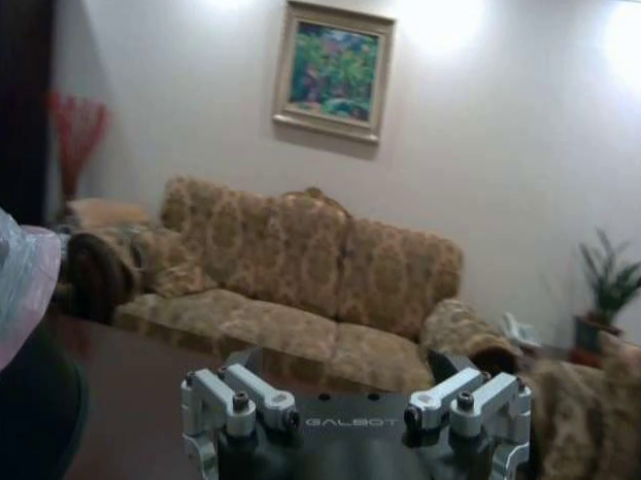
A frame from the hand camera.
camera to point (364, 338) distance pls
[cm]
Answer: 191.1 cm
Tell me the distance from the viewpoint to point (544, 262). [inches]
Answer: 93.9 in
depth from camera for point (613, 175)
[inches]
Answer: 90.5 in
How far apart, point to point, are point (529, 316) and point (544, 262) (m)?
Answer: 0.316 m
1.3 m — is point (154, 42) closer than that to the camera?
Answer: No
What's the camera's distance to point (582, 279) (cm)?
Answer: 236.1 cm
